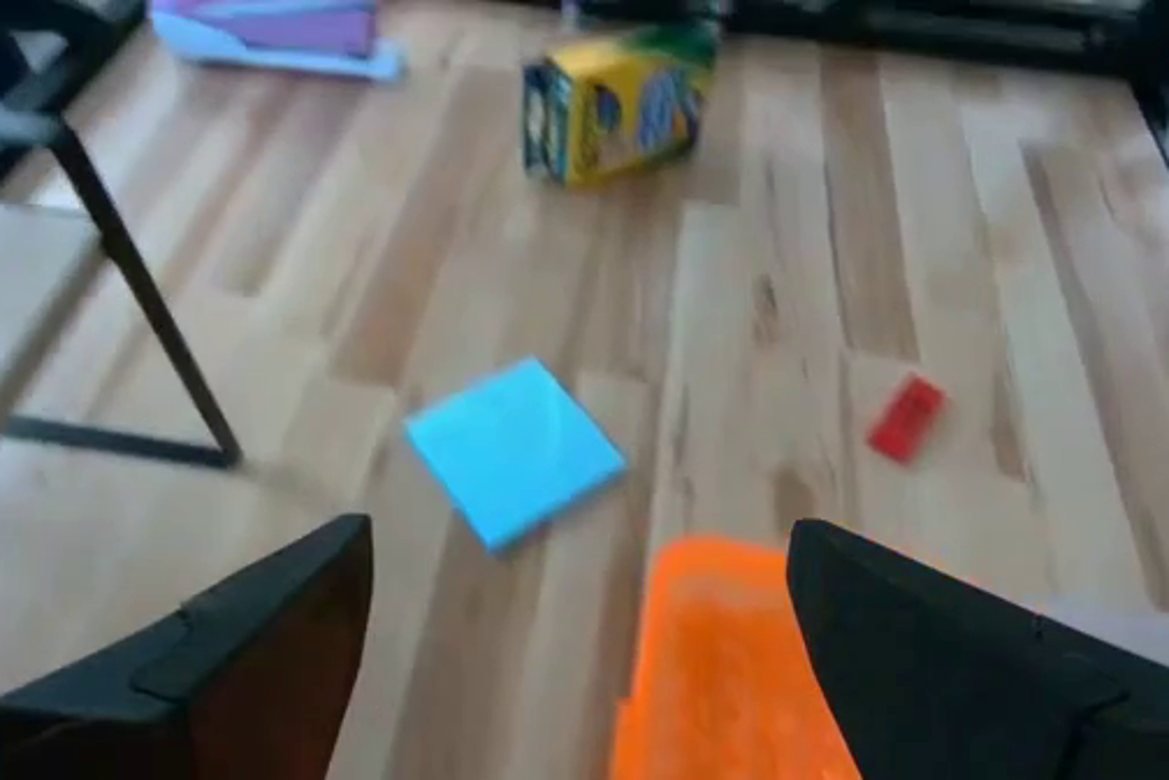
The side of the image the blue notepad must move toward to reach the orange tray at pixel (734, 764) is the right.
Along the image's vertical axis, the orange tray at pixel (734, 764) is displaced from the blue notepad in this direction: down.
